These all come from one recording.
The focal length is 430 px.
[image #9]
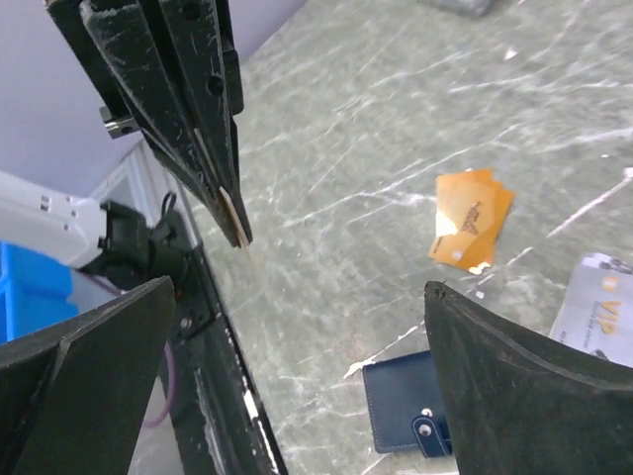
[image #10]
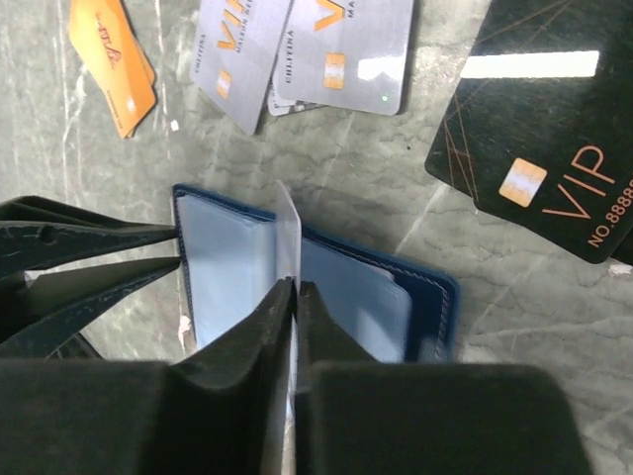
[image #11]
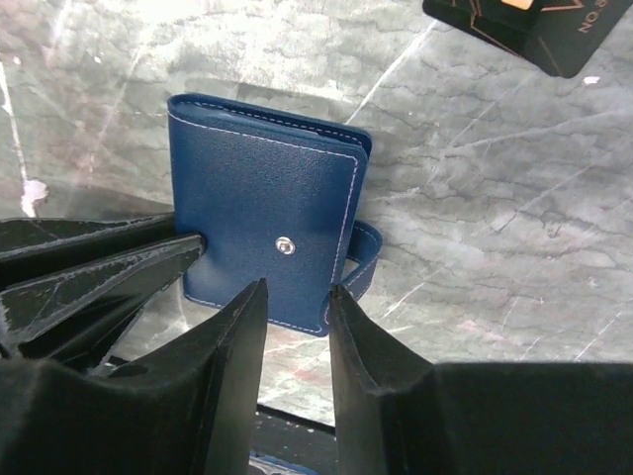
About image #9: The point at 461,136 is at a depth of 0.451 metres.
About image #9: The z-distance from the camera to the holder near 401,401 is 0.383 metres.
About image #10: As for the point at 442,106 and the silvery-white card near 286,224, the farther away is the silvery-white card near 286,224.
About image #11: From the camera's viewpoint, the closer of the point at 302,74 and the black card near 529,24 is the black card near 529,24.
